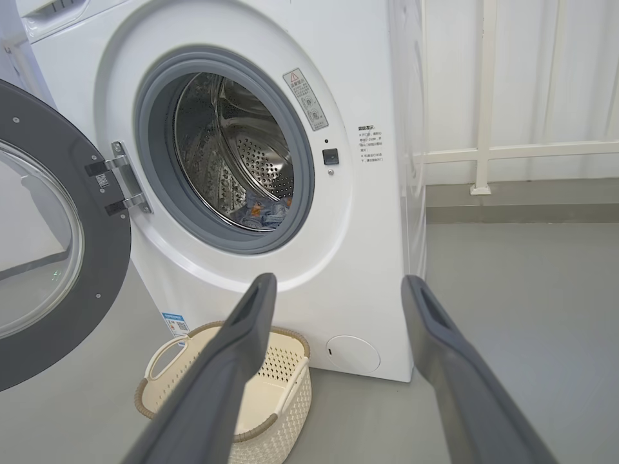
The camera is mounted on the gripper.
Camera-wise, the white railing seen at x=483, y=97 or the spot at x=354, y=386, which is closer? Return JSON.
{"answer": "spot at x=354, y=386"}
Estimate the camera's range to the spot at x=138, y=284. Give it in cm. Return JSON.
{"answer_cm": 114.1}
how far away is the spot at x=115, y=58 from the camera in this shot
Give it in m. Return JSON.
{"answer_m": 0.471}
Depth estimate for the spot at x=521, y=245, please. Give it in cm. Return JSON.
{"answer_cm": 92.6}
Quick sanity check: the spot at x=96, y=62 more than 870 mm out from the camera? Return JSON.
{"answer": false}
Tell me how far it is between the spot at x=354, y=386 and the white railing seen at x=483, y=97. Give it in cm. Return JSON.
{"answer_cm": 85.8}
